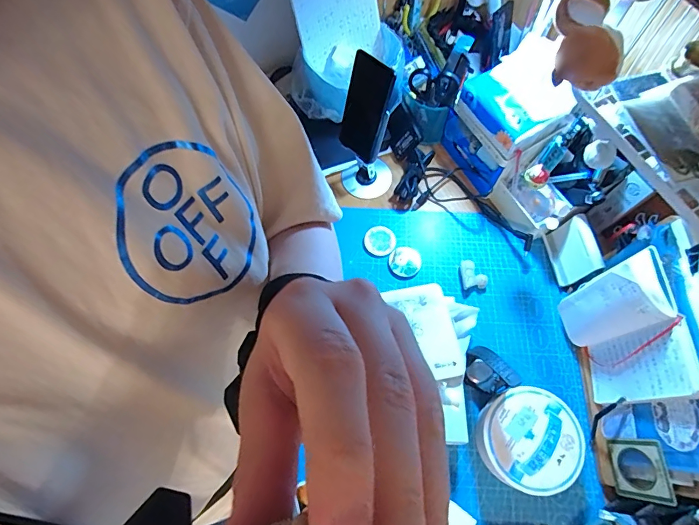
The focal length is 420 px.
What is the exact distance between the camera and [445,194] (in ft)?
2.694

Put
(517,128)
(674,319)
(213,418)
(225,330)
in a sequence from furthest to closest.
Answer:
1. (517,128)
2. (674,319)
3. (213,418)
4. (225,330)

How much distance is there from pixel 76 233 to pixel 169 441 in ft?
0.560

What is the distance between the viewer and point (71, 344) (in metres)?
0.204

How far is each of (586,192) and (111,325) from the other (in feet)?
2.373

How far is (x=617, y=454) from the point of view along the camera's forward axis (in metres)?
0.622

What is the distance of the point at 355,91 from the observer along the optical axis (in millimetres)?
645

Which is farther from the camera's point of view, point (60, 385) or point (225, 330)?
point (225, 330)

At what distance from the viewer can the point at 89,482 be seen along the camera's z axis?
235mm

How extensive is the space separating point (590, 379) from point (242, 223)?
654mm

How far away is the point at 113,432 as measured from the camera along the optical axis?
0.807 feet

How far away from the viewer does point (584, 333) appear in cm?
67.7

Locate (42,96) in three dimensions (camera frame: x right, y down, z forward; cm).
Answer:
(-12.9, -7.0, 17.5)

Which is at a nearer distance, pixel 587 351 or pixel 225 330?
pixel 225 330

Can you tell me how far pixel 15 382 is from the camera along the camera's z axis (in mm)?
194

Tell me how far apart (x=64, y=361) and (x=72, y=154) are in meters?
0.104

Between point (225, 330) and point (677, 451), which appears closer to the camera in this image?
point (225, 330)

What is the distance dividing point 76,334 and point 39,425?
0.168 ft

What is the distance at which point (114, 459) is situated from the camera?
0.818ft

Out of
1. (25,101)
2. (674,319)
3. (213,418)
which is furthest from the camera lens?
(674,319)

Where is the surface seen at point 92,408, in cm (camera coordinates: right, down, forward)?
(-14.4, 8.2, 23.2)

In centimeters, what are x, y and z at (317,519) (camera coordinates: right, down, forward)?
(-0.6, 5.1, 8.3)

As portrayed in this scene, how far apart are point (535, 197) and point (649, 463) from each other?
0.432 meters
